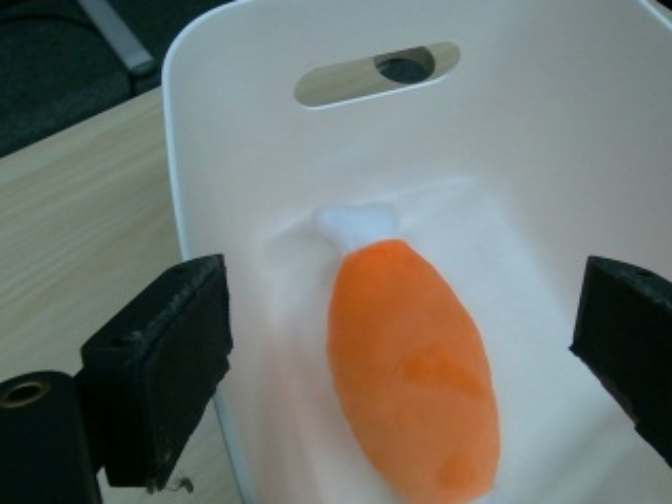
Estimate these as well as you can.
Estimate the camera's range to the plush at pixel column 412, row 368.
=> 20.2 cm
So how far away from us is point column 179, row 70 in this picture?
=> 15.9 cm
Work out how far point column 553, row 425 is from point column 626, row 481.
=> 4.3 cm
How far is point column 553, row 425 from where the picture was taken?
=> 23.8 cm
